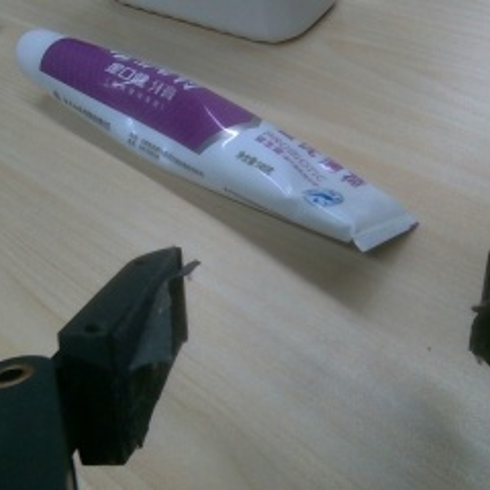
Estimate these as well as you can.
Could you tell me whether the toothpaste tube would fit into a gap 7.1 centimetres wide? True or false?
true
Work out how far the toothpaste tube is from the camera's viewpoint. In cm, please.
17.0
